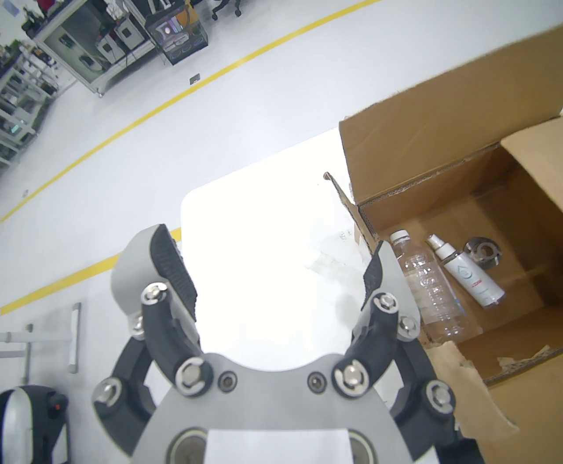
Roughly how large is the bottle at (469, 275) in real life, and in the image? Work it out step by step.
Physical size ≈ 13.9 cm
Edge pixels: (430, 236), (497, 303)
Apparent size = √((497 - 430)² + (303 - 236)²) = 95 px
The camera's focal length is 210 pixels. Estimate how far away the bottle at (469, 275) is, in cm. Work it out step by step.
Depth = focal length · physical size / apparent size = 210 · 13.9 / 95 = 30.7 cm
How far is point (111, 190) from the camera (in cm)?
180.9
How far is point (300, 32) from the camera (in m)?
1.721
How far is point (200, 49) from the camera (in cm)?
217.1
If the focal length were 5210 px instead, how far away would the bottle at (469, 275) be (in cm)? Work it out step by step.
Depth = focal length · physical size / apparent size = 5210 · 13.9 / 95 = 762.3 cm
